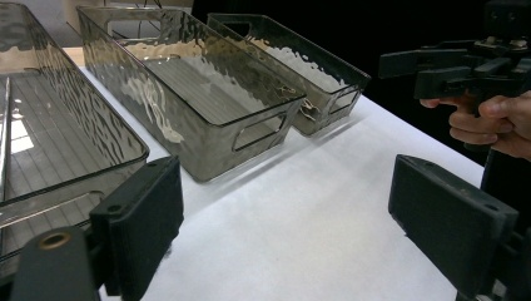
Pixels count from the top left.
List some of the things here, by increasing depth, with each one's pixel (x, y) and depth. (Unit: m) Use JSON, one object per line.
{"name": "clear gray plastic bin", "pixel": [65, 148], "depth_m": 0.254}
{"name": "clear gray plastic bin", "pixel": [212, 104], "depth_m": 0.386}
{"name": "clear gray plastic bin", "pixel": [332, 87], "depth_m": 0.501}

